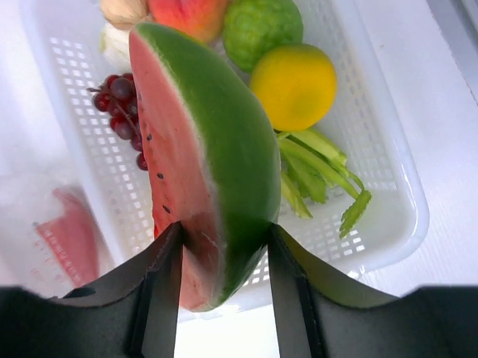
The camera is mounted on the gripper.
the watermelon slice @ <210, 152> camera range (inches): 4.2
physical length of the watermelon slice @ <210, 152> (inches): 4.1
